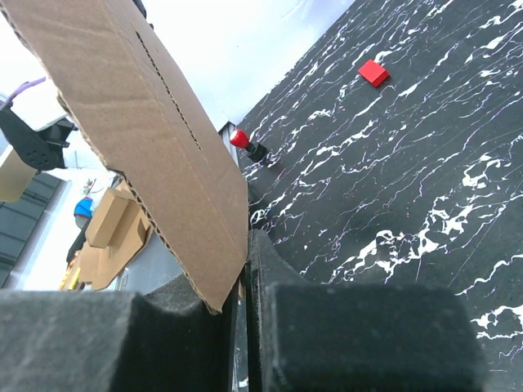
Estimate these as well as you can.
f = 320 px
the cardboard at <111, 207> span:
19.4 cm
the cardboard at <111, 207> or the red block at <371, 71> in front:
the red block
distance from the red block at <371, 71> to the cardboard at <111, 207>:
85.6 cm
